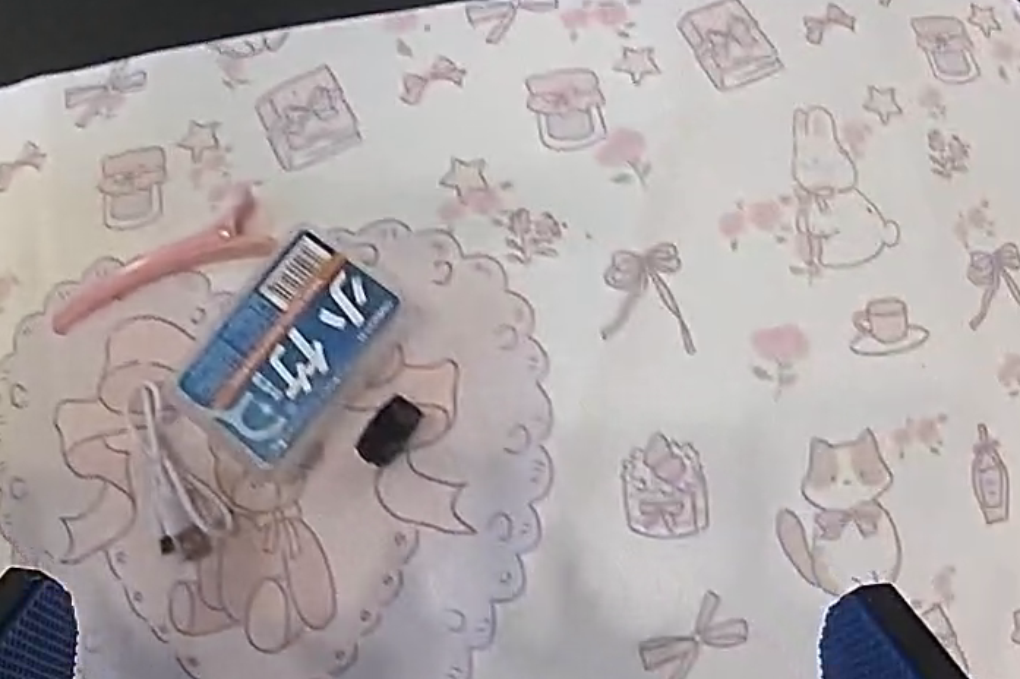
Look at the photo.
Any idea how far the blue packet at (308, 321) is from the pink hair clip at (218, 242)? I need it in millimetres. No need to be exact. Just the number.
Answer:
60
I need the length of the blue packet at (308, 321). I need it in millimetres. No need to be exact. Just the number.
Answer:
74
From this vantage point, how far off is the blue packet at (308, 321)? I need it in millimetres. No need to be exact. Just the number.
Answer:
311
